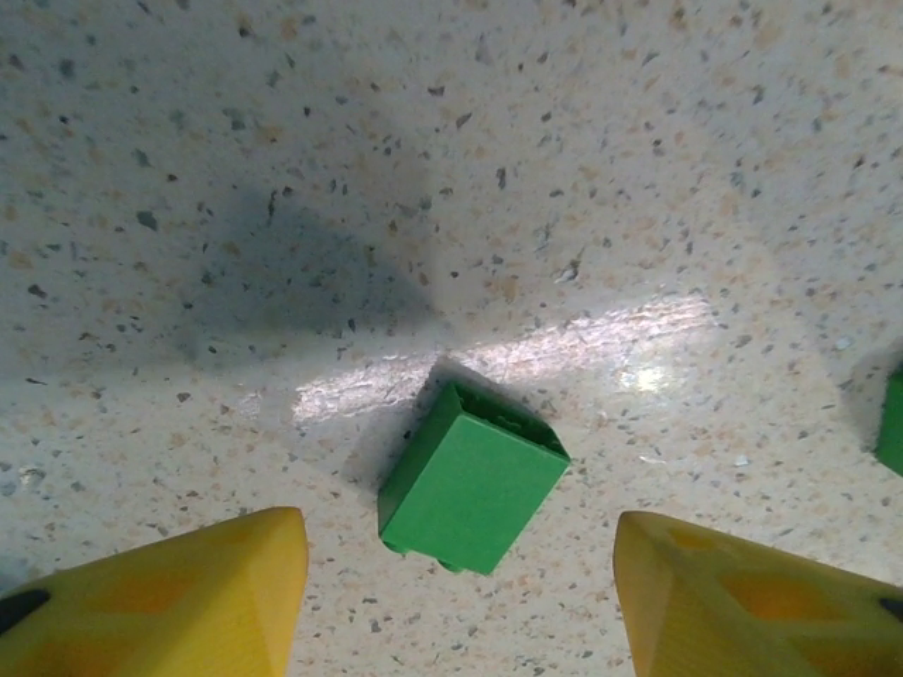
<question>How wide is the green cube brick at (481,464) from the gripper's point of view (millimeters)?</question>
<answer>34 millimetres</answer>
